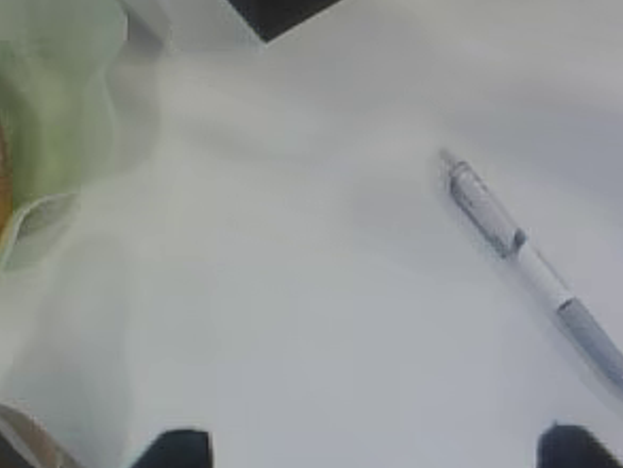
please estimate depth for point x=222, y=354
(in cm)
About 45.9 cm

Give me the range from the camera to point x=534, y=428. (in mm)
About 435 mm

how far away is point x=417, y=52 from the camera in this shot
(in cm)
About 52.7 cm

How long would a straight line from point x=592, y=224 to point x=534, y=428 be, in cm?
About 10.2 cm

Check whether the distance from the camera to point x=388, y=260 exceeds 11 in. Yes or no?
Yes

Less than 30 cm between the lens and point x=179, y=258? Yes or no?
No

